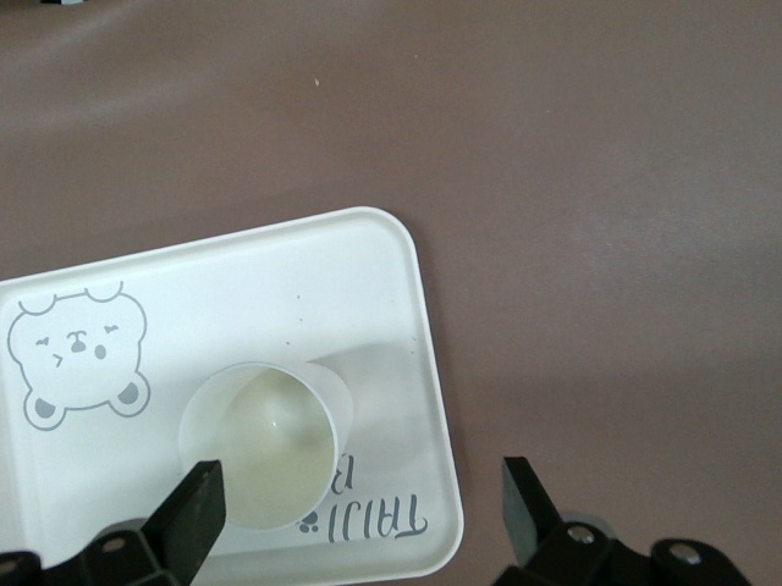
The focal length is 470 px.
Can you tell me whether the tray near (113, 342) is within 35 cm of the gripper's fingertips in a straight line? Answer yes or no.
yes
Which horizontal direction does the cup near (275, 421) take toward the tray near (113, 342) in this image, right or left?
left
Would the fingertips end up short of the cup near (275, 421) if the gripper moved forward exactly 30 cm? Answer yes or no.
no
